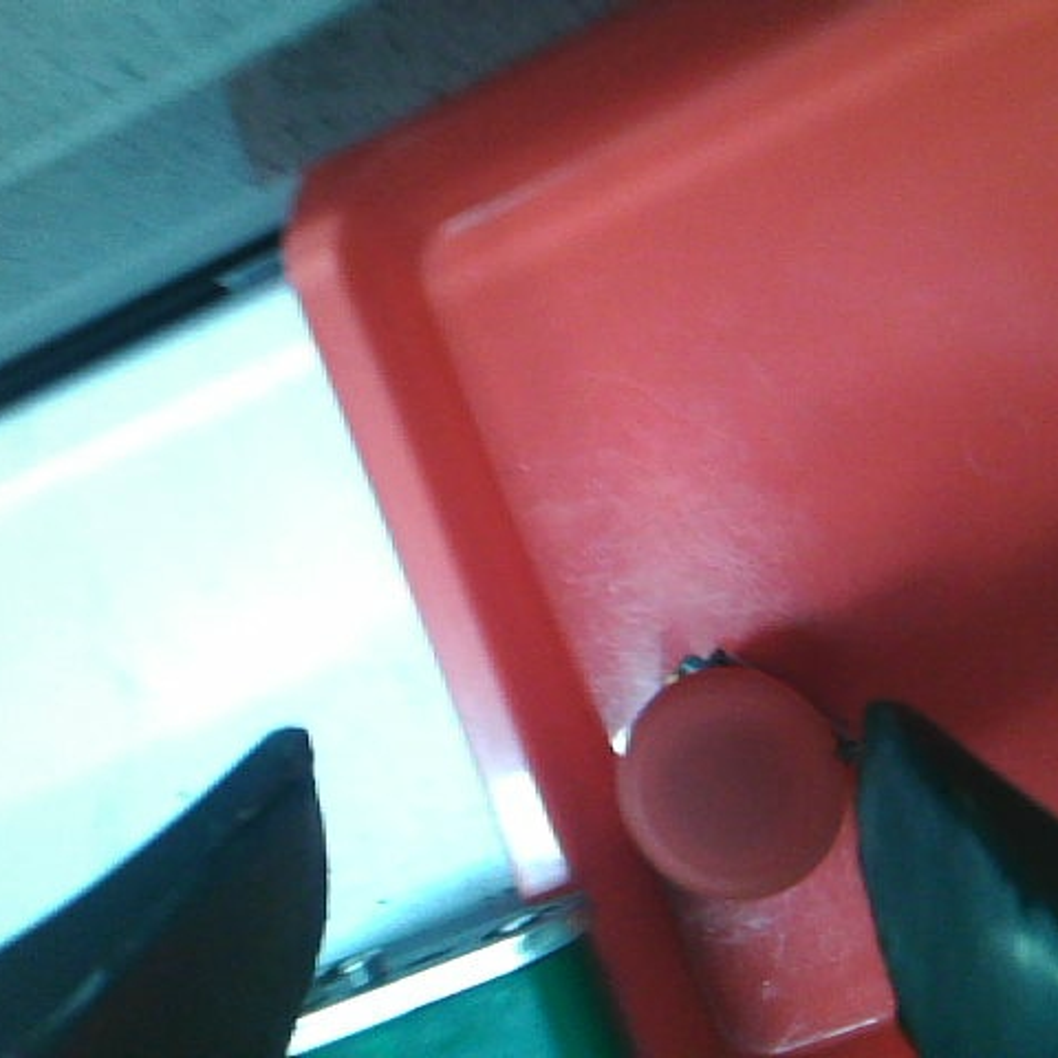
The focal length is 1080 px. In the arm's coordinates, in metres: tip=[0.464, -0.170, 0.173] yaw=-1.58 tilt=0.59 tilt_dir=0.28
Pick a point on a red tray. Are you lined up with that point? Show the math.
Red tray: at (836, 342)
Going straight down, the gripper lands at: (682, 771)
Error right in the picture ~ 0.033 m
Error up in the picture ~ 0.097 m
Picture right, in the arm's axes = (cos(yaw), sin(yaw)) = (cos(-1.58), sin(-1.58)) = (-0.009, -1.000)
Picture up, in the arm's axes = (-sin(yaw), cos(yaw)) = (1.000, -0.009)
Move = error right * picture right + error up * picture up = 0.033 * (-0.009, -1.000) + 0.097 * (1.000, -0.009) = (0.097, -0.034) m
Goal = tip + move = (0.464, -0.170) + (0.097, -0.034) = (0.561, -0.204) m
Length of the move = sqrt(0.097**2 + (-0.034)**2) = 0.103 m
Lined up (within 0.02 m)? 0.103 >= 0.02, so no
